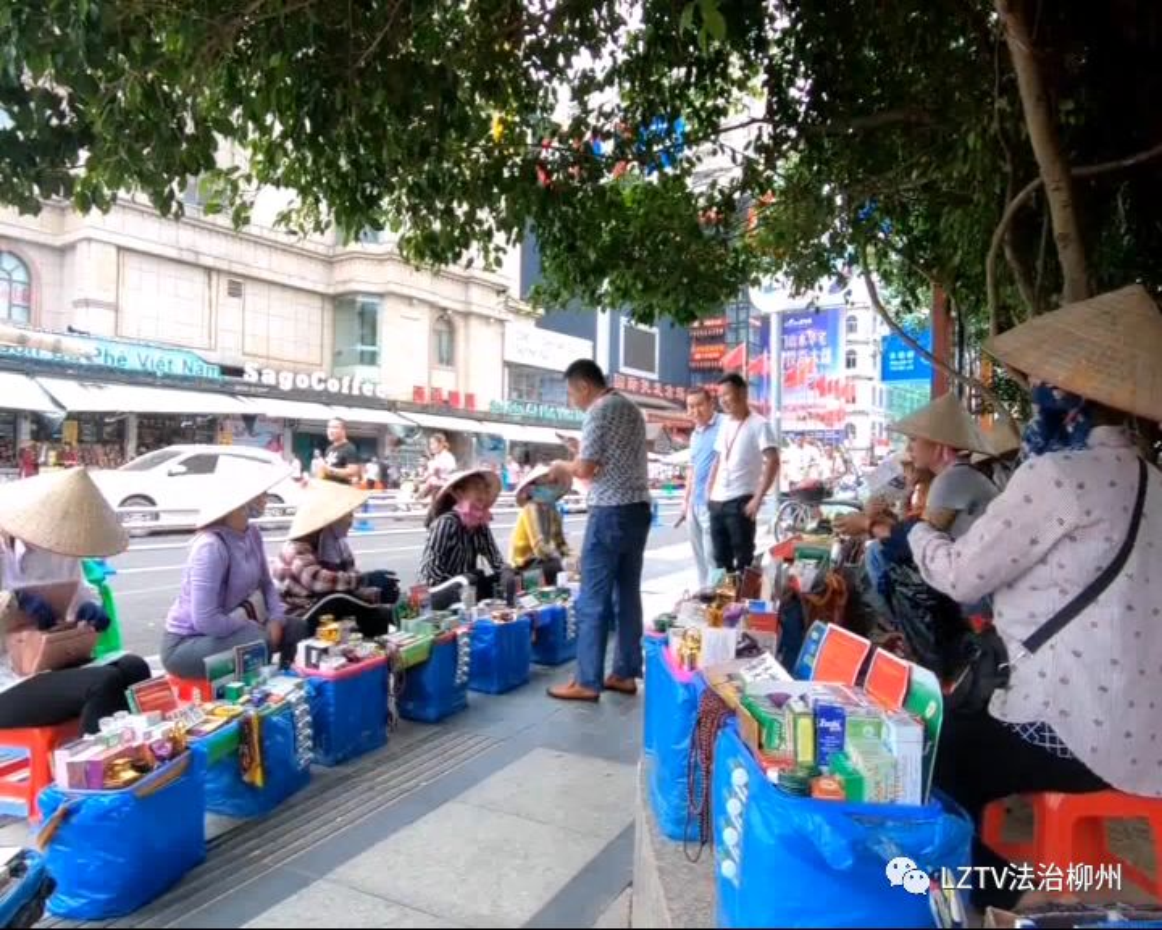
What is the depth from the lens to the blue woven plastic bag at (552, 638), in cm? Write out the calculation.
Edge pixels: (552, 603), (552, 666)
Real size parallel to the image plane ≈ 40.4 cm
Apparent size = 666 - 603 = 63 px
Focal length ≈ 850 px
Distance from the camera = focal length * real size / apparent size = 850 * 40.4 / 63 = 545.1 cm
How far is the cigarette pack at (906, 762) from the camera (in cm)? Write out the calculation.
Edge pixels: (902, 711), (909, 805)
Real size parallel to the image plane ≈ 19.1 cm
Apparent size = sqrt((909 - 902)^2 + (805 - 711)^2) = 94 px
Distance from the camera = focal length * real size / apparent size = 850 * 19.1 / 94 = 172.7 cm
